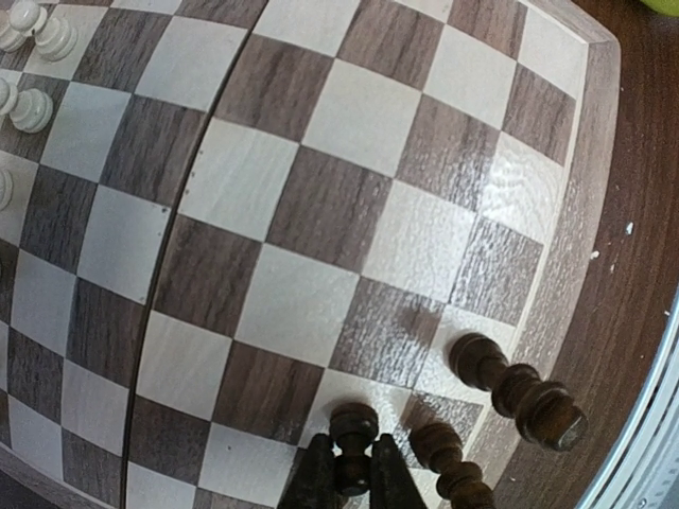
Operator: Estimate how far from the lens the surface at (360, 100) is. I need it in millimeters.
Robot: It's roughly 101 mm from the lens.
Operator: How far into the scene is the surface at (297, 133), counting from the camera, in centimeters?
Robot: I'd estimate 10 cm.
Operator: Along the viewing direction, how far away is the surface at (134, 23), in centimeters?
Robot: Maybe 9 cm.
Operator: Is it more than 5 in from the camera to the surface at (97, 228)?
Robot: No.
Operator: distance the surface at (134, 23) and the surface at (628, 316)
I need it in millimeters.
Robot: Just about 260 mm.
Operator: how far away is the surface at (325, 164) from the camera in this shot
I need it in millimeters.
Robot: Roughly 101 mm.
